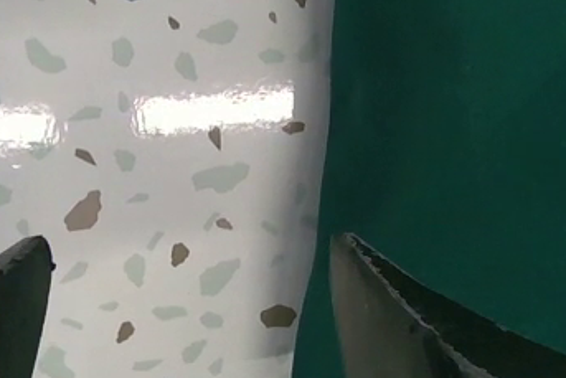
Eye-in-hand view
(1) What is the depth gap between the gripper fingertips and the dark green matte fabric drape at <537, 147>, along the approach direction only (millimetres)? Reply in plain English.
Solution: The forward distance from the fingertips along the tool axis to the dark green matte fabric drape at <537, 147> is 85 millimetres.
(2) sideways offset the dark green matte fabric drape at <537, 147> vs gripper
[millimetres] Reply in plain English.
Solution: The TCP must translate sideways to align with the dark green matte fabric drape at <537, 147>, by 132 millimetres to the right.
